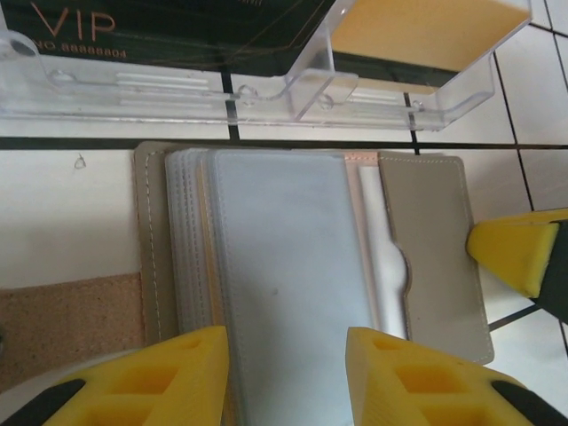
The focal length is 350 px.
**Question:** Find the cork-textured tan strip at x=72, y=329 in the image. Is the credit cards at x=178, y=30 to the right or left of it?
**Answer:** Right

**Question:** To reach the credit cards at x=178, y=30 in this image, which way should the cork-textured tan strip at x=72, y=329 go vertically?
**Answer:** Up

